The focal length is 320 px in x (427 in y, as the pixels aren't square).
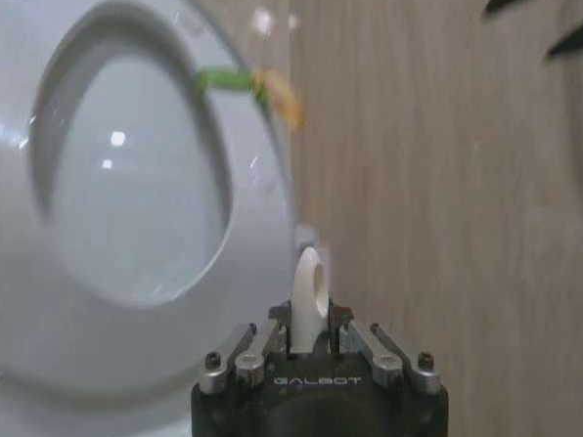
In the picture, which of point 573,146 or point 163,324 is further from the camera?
point 573,146

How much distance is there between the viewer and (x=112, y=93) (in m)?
0.417

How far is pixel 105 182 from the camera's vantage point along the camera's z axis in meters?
0.383

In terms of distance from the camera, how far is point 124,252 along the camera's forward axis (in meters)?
0.370

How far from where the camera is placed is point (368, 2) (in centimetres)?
76.9

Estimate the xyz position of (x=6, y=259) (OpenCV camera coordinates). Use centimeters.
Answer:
(-23.2, 2.5, 26.1)

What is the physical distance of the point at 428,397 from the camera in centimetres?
11.5

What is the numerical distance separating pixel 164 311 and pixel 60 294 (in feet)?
0.293

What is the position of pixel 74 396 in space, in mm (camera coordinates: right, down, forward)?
(-206, 127, 304)

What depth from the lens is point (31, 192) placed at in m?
0.278

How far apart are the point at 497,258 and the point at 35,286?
0.598 metres

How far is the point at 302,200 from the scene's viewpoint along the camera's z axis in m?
0.905

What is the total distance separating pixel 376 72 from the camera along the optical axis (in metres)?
0.732

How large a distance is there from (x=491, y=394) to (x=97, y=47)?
2.267 feet

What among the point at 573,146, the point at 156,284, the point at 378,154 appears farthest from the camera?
the point at 378,154

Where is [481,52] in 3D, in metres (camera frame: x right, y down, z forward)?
(0.335, -0.220, 0.548)

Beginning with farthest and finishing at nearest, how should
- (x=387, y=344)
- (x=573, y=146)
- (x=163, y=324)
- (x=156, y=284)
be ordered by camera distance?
(x=573, y=146) > (x=156, y=284) > (x=163, y=324) > (x=387, y=344)

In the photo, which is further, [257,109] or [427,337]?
[427,337]

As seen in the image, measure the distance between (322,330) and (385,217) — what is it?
0.535m

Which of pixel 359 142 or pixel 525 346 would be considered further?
pixel 359 142

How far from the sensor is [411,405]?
0.114m

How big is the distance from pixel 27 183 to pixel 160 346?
163mm

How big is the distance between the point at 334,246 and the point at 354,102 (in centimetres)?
27.3
